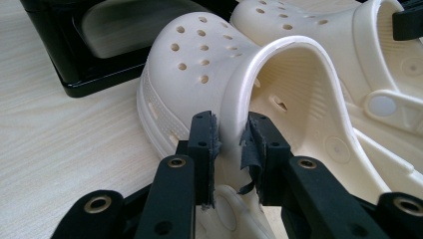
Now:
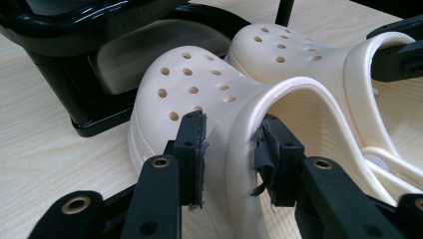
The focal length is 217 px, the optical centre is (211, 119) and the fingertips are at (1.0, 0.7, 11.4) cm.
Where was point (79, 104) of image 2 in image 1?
[70, 61]
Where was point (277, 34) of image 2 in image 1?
[275, 6]
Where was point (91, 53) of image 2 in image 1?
[77, 16]
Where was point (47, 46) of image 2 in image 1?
out of view
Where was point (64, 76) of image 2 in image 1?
[56, 28]
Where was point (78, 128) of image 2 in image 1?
[67, 88]
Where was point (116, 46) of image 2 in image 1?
[100, 15]
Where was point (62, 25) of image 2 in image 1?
out of view
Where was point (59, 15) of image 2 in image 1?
out of view
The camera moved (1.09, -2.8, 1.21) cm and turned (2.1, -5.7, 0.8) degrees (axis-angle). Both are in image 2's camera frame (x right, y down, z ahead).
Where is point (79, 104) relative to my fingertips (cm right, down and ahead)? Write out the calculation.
Same point in image 1: (70, 61)
Lens distortion: small
Without the rotation = (70, 61) rotated by (-2.1, 5.7, -0.8) degrees = (99, 74)
Shift in y = 74 - 104 = -30 px
Pixels from centre = 74 - 119 = -45 px
Depth = (focal length * move down - pixels from centre * move ahead) / shift = (217 * (-2.8) - (-45) * 1.21) / (-30) = (-607.6 - (-54.45)) / (-30) = -553.15 / (-30) = 18.4 cm
Right of the camera = (x - centre x) * depth / focal length = (79 - 211) * 18.4 / 217 = -11.2 cm
Down from the camera = (y - centre y) * depth / focal length = (104 - 119) * 18.4 / 217 = -1.3 cm
From the fingertips = (right, down, depth) - fingertips = (-11.2, -1.3, 18.4) - (1.0, 0.7, 11.4) = (-12.2, -2.0, 7.0) cm
Between the fingers? no
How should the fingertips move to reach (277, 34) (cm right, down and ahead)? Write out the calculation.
Same point in image 1: (275, 6)
Lens distortion: small
Without the rotation = (275, 6) rotated by (-2.1, 5.7, -0.8) degrees = (296, 11)
Shift in y = 11 - 34 = -23 px
Pixels from centre = 11 - 119 = -108 px
Depth = (focal length * move down - pixels from centre * move ahead) / shift = (217 * (-2.8) - (-108) * 1.21) / (-23) = (-607.6 - (-130.68)) / (-23) = -476.92 / (-23) = 20.7 cm
Right of the camera = (x - centre x) * depth / focal length = (277 - 211) * 20.7 / 217 = 6.3 cm
Down from the camera = (y - centre y) * depth / focal length = (34 - 119) * 20.7 / 217 = -8.1 cm
From the fingertips = (right, down, depth) - fingertips = (6.3, -8.1, 20.7) - (1.0, 0.7, 11.4) = (5.3, -8.8, 9.3) cm
Between the fingers? no
